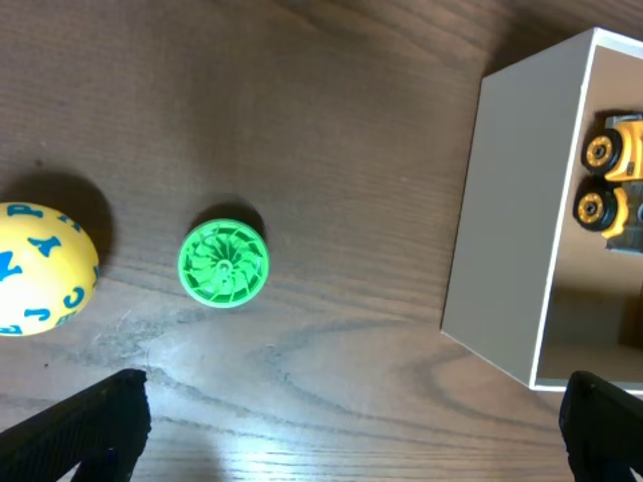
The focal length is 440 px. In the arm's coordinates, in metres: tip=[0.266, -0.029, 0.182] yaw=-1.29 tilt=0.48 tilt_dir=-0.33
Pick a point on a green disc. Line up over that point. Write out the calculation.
Green disc: at (221, 263)
Where the gripper would land: (264, 278)
Error right in the picture ≈ -0.024 m
Error up in the picture ≈ 0.010 m
Picture right, in the arm's axes = (cos(yaw), sin(yaw)) = (cos(-1.29), sin(-1.29)) = (0.277, -0.961)
Picture up, in the arm's axes = (-sin(yaw), cos(yaw)) = (0.961, 0.277)
Move = error right × picture right + error up × picture up = -0.024 × (0.277, -0.961) + 0.010 × (0.961, 0.277) = (0.003, 0.026) m
Target = tip + move = (0.266, -0.029) + (0.003, 0.026) = (0.269, -0.003) m
Distance to move = √(0.003² + 0.026²) = 0.026 m
Already lined up (within 0.02 m)? 0.026 ≥ 0.02, so no
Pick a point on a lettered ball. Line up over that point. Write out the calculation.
Lettered ball: at (14, 259)
Where the gripper would land: (264, 278)
Error right in the picture ≈ -0.112 m
Error up in the picture ≈ 0.018 m
Picture right, in the arm's axes = (cos(yaw), sin(yaw)) = (cos(-1.29), sin(-1.29)) = (0.277, -0.961)
Picture up, in the arm's axes = (-sin(yaw), cos(yaw)) = (0.961, 0.277)
Move = error right × picture right + error up × picture up = -0.112 × (0.277, -0.961) + 0.018 × (0.961, 0.277) = (-0.014, 0.113) m
Target = tip + move = (0.266, -0.029) + (-0.014, 0.113) = (0.252, 0.084) m
Distance to move = √((-0.014)² + 0.113²) = 0.114 m
Already lined up (within 0.02 m)? 0.114 ≥ 0.02, so no
